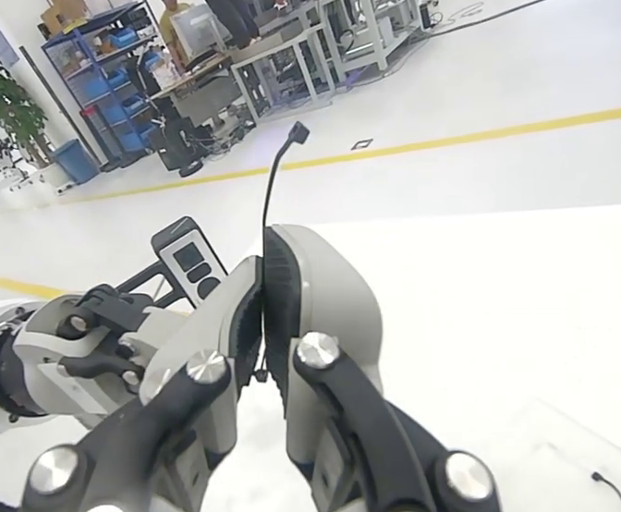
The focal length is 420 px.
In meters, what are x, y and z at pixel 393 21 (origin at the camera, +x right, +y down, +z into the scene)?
(0.764, -2.276, 4.100)

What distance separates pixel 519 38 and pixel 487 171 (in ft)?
6.299

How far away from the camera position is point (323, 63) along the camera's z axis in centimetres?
391.5

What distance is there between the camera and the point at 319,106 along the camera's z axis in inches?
149.94

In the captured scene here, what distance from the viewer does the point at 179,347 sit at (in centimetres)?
8.8

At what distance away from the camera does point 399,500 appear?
0.065 m

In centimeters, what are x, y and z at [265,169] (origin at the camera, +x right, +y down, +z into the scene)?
(-35.9, -64.1, 304.9)

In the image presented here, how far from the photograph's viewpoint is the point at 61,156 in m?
4.861

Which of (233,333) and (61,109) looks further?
(61,109)

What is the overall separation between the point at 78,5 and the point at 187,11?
4.527 ft

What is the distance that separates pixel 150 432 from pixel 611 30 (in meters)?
3.421

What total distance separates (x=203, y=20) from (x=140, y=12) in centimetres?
112.2

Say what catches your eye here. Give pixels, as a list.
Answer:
- zip tie (271,193)

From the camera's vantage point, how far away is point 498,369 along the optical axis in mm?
368

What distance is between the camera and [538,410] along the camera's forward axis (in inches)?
13.03

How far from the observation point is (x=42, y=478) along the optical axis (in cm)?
6.2

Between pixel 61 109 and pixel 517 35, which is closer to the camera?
pixel 517 35

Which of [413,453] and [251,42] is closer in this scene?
[413,453]
